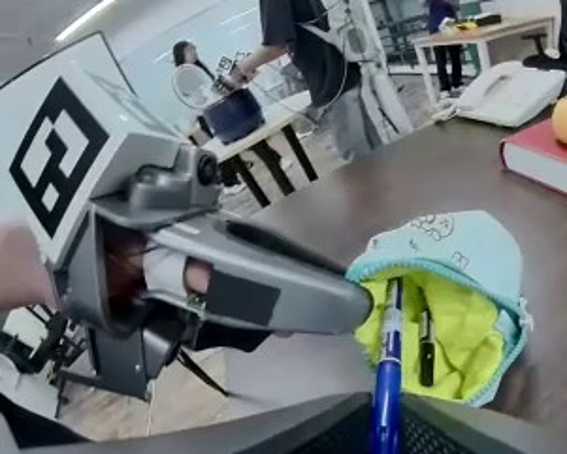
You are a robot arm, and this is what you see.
Query: Estimate the camera's range to the blue pen near (385,381).
a) 2.2 inches
b) 4.1 inches
Result: b
Query: Is the camera closer to the spot at (566,200) than to the black pen near (426,341)?
a) Yes
b) No
Result: b
Query: What distance separates the spot at (204,243) from the camera?
a) 1.7 inches
b) 1.0 inches
c) 2.9 inches
d) 5.0 inches
Result: d
Query: whether the spot at (134,332) is farther from the viewer than the spot at (419,136)
a) Yes
b) No
Result: b
Query: Depth of the spot at (315,257) from the viewer?
a) 10.2 inches
b) 15.5 inches
c) 6.7 inches
d) 4.4 inches
Result: c
Query: how far away is the spot at (471,264) from the camera in this shot
a) 3.7 inches
b) 7.2 inches
c) 14.1 inches
Result: b
